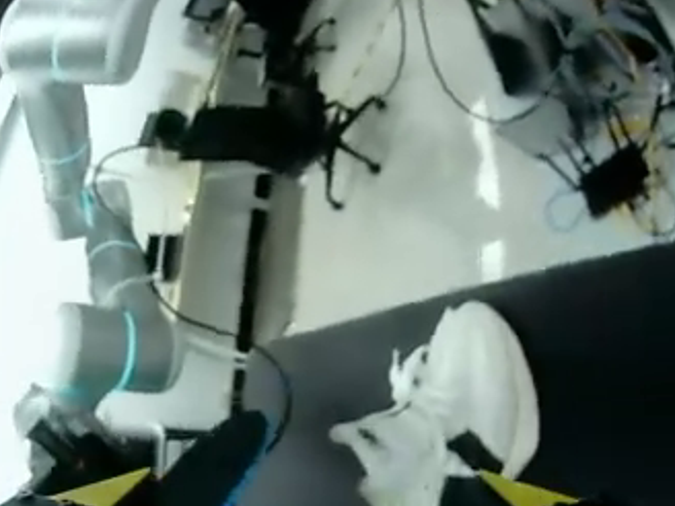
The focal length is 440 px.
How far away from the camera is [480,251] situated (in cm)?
145.2

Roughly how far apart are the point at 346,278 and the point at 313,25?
9.113 ft

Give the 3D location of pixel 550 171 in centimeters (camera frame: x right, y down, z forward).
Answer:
(60.7, -24.8, 112.9)

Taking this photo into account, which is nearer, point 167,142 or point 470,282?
point 470,282

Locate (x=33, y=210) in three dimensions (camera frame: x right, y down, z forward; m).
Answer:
(-2.301, -0.406, 2.742)

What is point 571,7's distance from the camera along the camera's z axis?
2.497ft

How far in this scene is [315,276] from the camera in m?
2.579

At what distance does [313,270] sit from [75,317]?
7.253 ft

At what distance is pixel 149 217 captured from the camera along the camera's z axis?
10.445 feet

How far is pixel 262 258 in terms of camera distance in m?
3.570

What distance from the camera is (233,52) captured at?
10.780ft

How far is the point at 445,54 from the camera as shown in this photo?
1.883 meters

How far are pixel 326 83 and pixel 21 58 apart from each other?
117.71 inches

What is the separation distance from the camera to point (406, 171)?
1966 millimetres

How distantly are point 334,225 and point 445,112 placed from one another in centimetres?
97.7

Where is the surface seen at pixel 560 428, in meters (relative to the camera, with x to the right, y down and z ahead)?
(0.187, 0.138, 0.304)

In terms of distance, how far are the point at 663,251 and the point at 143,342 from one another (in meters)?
0.533

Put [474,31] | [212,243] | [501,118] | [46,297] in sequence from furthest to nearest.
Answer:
[212,243]
[46,297]
[474,31]
[501,118]

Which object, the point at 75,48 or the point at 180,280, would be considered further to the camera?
the point at 180,280

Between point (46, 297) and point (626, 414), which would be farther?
point (46, 297)

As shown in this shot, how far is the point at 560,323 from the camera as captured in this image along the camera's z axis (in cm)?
33.4

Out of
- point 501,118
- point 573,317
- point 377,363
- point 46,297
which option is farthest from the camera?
point 46,297

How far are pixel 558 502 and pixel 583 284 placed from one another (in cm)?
30.0
